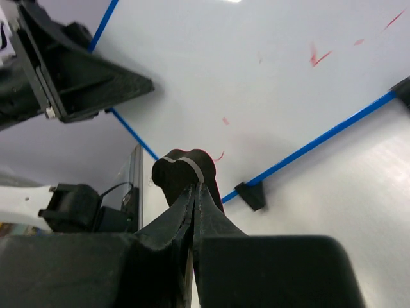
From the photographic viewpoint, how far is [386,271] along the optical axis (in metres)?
0.15

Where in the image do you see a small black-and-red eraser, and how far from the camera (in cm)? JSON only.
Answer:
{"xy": [182, 168], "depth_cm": 14.7}

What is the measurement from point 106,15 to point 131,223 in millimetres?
357

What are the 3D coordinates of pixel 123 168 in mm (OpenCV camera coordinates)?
(-248, 40, 761)

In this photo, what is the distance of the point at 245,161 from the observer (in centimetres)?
25.3

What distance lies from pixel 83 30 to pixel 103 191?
0.68m

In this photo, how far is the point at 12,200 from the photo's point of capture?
407mm

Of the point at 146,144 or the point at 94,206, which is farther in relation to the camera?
the point at 94,206

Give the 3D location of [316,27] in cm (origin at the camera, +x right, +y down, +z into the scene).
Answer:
(8.5, -9.8, 19.2)

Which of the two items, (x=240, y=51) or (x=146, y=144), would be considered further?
(x=146, y=144)

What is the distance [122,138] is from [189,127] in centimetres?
53.4

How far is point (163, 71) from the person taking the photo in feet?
0.78

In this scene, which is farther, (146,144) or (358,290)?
(146,144)

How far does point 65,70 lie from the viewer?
220mm

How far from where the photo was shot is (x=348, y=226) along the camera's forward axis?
0.17 m

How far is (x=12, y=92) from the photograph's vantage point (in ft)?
0.78

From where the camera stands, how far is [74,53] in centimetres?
21.7

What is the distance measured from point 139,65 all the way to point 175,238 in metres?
0.21
